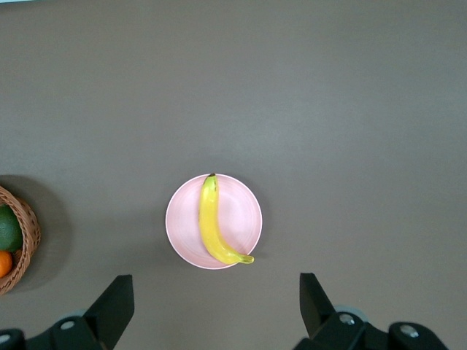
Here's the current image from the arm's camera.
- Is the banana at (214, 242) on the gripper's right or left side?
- Left
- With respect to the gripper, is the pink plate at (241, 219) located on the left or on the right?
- Right
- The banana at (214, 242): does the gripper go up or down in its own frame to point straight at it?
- Down
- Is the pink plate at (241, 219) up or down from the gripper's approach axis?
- Down
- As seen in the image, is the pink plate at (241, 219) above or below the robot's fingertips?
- Above
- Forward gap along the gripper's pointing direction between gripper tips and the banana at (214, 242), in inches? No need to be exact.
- 15 inches
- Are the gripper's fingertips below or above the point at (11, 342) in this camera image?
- Above
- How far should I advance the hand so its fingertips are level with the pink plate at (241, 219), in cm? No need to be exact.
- 43 centimeters
